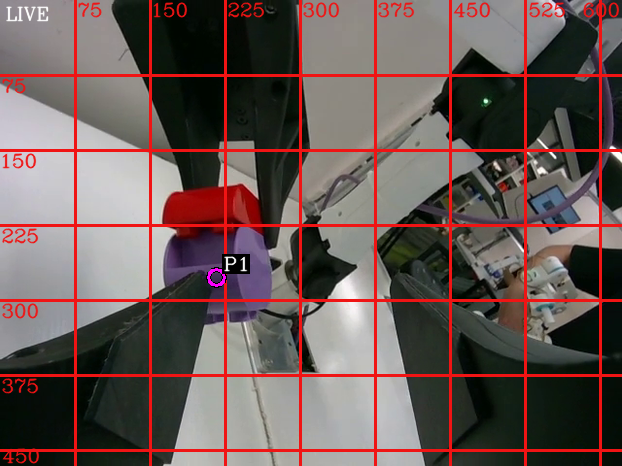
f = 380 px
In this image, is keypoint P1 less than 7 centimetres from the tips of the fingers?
Yes.
